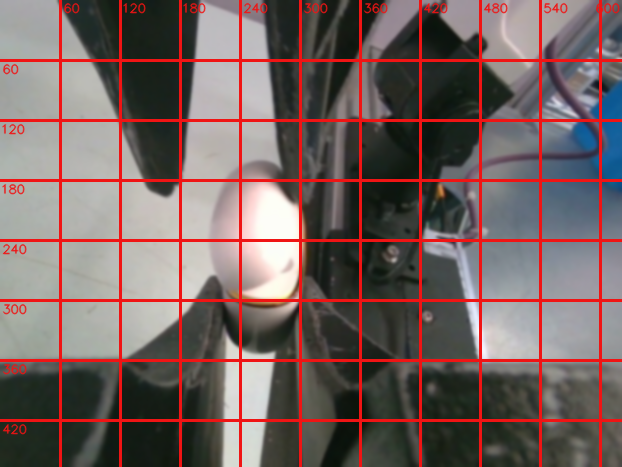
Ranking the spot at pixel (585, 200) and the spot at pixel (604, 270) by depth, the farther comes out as the spot at pixel (585, 200).
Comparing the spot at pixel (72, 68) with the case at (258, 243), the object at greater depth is the spot at pixel (72, 68).
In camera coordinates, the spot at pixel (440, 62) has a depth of twenty-eight centimetres.
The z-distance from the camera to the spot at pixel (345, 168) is forty centimetres.
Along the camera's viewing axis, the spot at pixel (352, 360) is eight centimetres out.
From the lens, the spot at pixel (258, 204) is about eleven centimetres away.
